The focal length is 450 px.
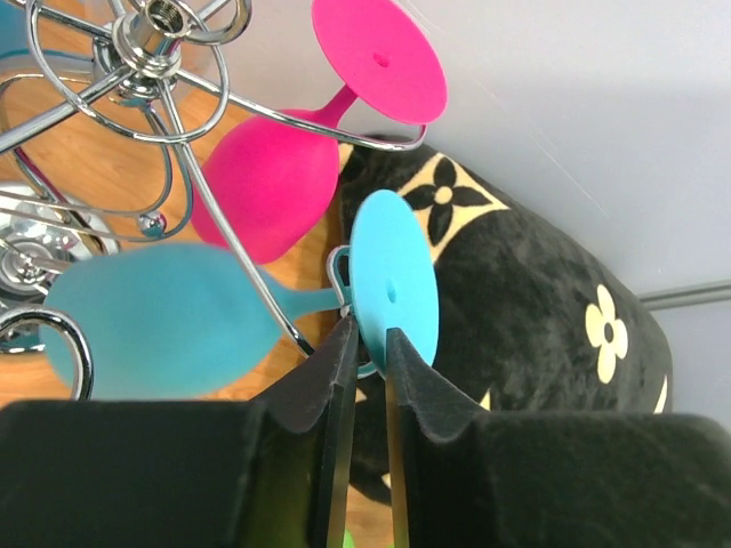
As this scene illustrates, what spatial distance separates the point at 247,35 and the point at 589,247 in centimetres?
61.1

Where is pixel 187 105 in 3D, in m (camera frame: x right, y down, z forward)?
(-0.207, -0.194, 0.497)

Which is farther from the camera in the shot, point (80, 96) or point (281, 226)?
point (281, 226)

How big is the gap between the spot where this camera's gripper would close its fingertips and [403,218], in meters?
0.055

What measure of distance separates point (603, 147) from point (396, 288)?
485 millimetres

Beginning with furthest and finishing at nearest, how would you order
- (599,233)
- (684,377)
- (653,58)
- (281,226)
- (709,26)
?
(684,377) > (599,233) > (653,58) > (709,26) > (281,226)

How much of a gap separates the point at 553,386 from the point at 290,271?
1.072ft

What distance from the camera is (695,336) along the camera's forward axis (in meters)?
0.821

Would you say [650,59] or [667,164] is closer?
[650,59]

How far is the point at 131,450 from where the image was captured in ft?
0.106

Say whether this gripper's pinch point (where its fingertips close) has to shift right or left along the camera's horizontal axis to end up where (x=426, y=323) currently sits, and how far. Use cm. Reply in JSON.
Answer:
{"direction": "right", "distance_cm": 2.3}

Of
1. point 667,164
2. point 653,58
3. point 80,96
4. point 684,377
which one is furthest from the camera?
point 684,377

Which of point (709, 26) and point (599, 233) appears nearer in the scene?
point (709, 26)

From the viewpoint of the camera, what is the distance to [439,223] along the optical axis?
48.8 cm

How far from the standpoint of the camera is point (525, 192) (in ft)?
2.089

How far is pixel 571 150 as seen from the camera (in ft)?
1.795

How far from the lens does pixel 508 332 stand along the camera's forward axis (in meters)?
0.453

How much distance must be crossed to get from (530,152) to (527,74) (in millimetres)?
124

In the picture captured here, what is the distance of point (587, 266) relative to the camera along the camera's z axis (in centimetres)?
56.7

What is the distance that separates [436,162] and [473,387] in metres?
0.258

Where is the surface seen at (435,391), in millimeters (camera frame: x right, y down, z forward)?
(13, 23, 89)

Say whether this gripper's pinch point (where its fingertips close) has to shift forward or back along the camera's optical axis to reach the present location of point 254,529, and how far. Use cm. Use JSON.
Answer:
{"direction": "back", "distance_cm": 11.5}

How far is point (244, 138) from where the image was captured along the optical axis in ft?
0.795

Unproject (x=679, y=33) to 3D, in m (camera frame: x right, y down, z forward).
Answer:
(0.274, -0.219, 0.395)

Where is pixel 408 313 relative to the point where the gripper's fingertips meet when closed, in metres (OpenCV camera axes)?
(0.014, -0.005, 0.023)

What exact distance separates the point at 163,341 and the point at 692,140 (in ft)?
1.930

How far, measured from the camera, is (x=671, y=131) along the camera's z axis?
49.7 centimetres
